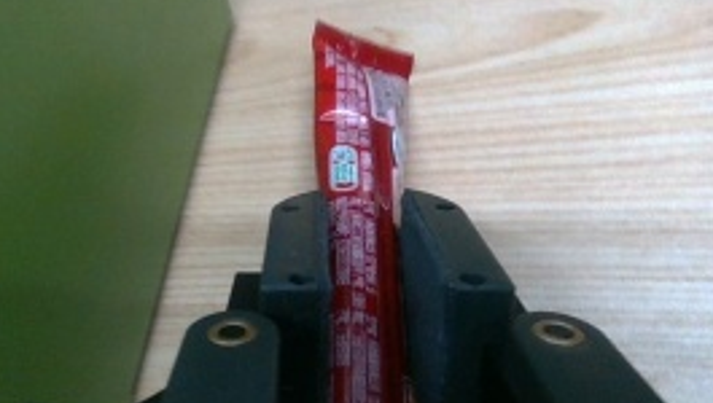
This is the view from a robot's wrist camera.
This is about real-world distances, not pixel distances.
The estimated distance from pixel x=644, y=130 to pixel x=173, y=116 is 0.105 m.
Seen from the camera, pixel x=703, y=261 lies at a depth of 0.113 m.
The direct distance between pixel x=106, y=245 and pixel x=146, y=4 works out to 0.054 m.
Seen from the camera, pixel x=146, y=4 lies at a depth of 0.124 m.
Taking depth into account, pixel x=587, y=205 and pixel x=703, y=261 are 0.022 m apart.
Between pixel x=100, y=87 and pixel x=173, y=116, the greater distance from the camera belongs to pixel x=173, y=116.
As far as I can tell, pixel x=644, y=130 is 0.132 m from the camera.
